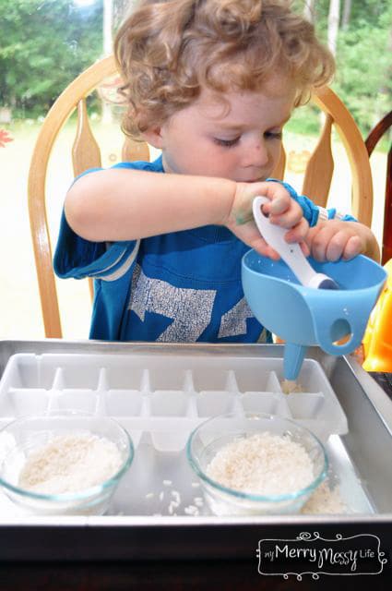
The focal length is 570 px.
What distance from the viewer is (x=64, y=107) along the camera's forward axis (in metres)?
1.13

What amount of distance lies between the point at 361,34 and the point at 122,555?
7.72ft

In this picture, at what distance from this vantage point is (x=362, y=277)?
0.67 metres

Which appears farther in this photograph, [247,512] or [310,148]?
[310,148]

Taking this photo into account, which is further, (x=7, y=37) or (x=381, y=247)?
(x=7, y=37)

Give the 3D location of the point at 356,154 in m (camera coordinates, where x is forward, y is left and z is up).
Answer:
(1.21, -0.34, 0.30)

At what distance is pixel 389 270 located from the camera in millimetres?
1198

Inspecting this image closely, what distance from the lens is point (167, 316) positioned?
0.99 meters

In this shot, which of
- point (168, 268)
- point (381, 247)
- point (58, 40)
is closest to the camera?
point (168, 268)

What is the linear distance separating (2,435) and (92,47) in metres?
1.75

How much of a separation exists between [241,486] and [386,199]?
1.04 m

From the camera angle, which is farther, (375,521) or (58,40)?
(58,40)

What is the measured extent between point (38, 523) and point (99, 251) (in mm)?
504

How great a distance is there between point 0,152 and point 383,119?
1681 mm

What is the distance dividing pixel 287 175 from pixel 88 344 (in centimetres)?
188

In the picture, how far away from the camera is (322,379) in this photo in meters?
0.76

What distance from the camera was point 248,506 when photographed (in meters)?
0.51

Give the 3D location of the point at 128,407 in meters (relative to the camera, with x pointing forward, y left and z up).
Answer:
(0.70, 0.08, -0.14)

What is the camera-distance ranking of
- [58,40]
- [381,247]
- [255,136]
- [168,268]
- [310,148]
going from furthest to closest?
[310,148]
[58,40]
[381,247]
[168,268]
[255,136]

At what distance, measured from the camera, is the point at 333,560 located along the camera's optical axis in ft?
1.58

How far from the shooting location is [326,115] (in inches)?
47.5

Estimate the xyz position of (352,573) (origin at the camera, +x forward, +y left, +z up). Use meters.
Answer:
(0.49, -0.13, -0.24)

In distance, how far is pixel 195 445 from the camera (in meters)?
0.59
